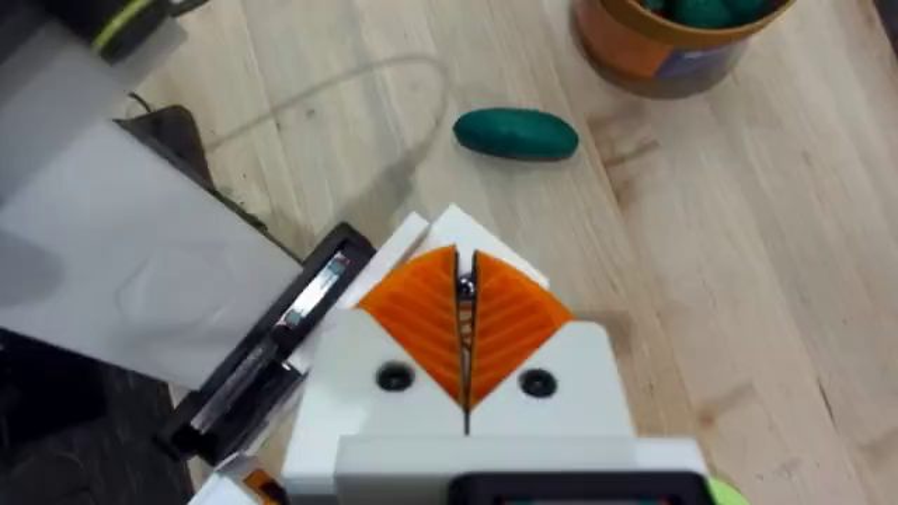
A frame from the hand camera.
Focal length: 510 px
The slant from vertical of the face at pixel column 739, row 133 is 90 deg.
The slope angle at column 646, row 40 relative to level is 86 deg.
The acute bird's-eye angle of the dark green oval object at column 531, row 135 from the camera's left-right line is 6 deg.
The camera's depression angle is 84 deg.
